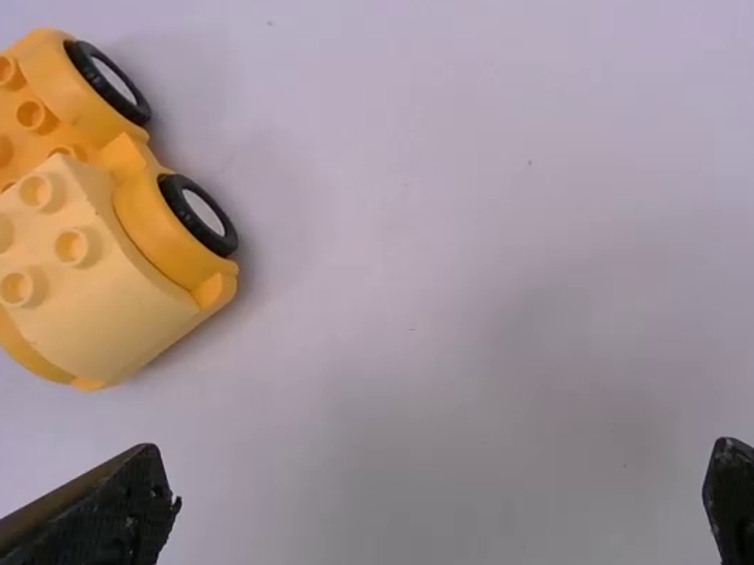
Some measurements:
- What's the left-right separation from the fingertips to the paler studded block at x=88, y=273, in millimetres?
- Left 82 millimetres.
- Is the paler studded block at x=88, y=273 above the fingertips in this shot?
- Yes.
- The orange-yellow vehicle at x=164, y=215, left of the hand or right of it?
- Left.
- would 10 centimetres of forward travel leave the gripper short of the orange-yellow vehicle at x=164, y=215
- No.
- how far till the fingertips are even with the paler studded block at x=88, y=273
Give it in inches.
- Around 1.8 inches.
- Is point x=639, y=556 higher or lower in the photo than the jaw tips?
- Lower.
